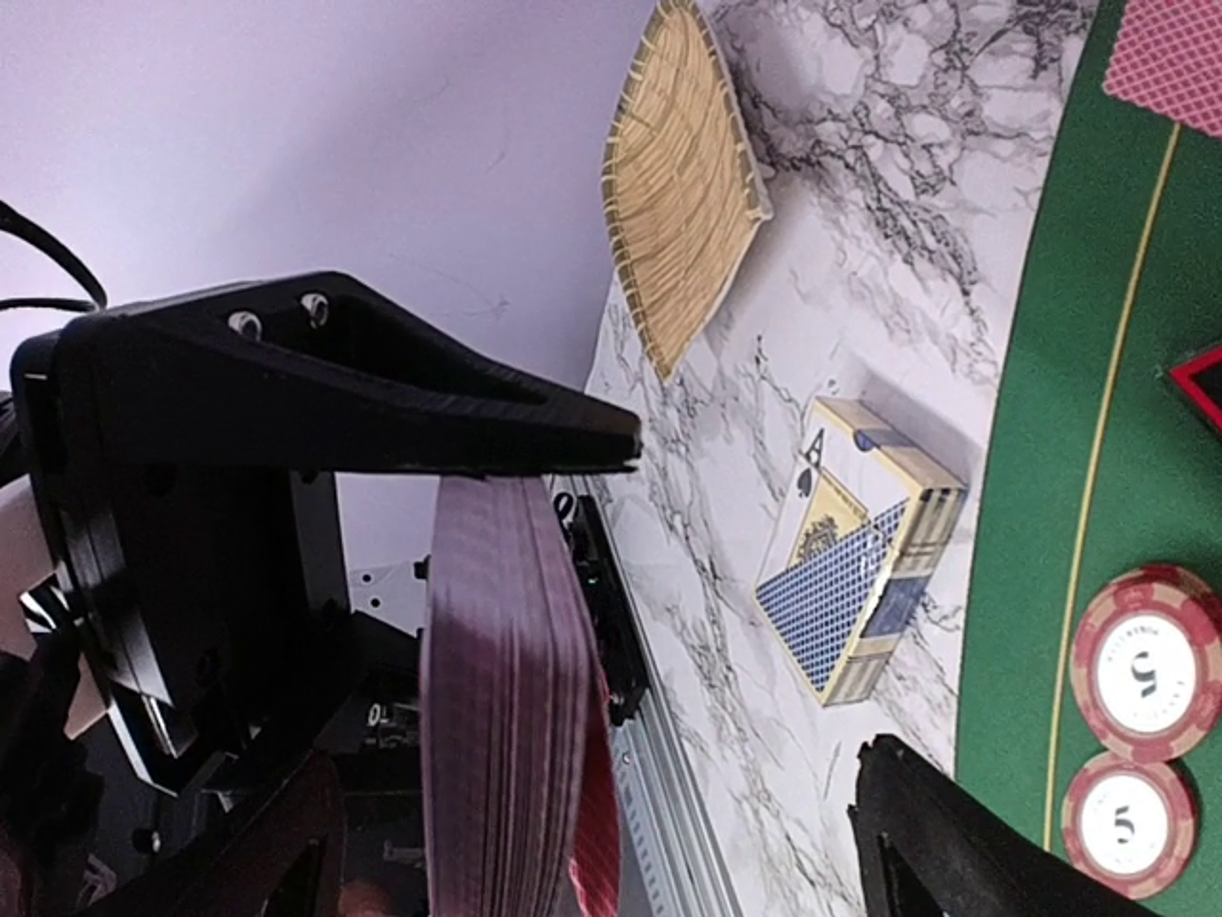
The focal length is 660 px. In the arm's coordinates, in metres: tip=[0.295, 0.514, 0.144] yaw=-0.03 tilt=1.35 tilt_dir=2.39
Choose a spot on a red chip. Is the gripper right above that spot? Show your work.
Red chip: at (1148, 644)
Going straight down, the gripper lands at: (602, 787)
Gap right in the image: about 0.029 m
Gap up in the image: about 0.012 m
Image right, in the arm's axes = (cos(yaw), sin(yaw)) = (cos(-0.03), sin(-0.03)) = (1.000, -0.030)
Image up, in the arm's axes = (-sin(yaw), cos(yaw)) = (0.030, 1.000)
Move = gap right * image right + gap up * image up = 0.029 * (1.000, -0.030) + 0.012 * (0.030, 1.000) = (0.029, 0.011) m
Goal = tip + move = (0.295, 0.514) + (0.029, 0.011) = (0.324, 0.525) m
Distance to move = sqrt(0.029^2 + 0.011^2) = 0.031 m
Lined up (within 0.02 m)? 0.031 >= 0.02, so no
